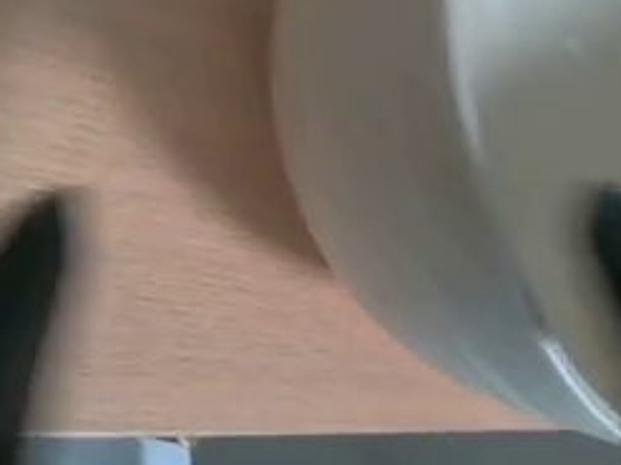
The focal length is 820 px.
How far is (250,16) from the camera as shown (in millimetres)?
180

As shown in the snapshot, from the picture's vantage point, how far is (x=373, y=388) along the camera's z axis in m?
0.206

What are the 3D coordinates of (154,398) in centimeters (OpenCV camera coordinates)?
(-3.1, 3.2, 16.0)

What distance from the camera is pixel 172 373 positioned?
164 mm

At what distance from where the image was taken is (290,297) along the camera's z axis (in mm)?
187

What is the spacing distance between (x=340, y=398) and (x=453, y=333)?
0.072 metres

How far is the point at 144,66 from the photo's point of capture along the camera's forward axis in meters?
0.161

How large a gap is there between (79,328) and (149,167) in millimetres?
34

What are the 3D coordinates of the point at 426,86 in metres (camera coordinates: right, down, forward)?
(0.015, -0.019, 0.111)

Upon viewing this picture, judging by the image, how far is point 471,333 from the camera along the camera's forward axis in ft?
0.416

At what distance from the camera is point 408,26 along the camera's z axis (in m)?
0.112

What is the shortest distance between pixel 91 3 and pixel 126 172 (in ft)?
0.105

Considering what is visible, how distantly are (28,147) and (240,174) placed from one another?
0.048 m

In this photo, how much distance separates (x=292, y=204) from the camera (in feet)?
0.616

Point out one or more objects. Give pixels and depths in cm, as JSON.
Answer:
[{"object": "bowl", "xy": [554, 64], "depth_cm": 20.4}]
